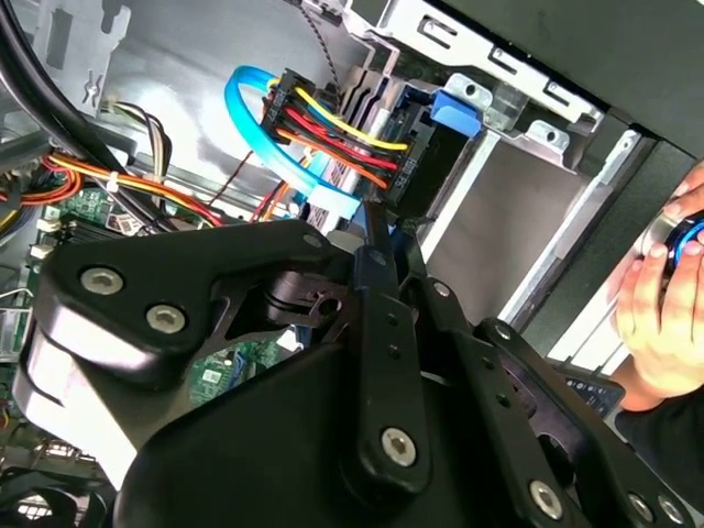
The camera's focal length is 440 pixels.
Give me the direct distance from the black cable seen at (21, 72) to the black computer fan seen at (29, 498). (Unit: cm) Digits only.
30.6
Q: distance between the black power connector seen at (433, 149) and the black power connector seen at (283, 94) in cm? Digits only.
5.7
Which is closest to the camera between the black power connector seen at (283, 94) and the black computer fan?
black power connector
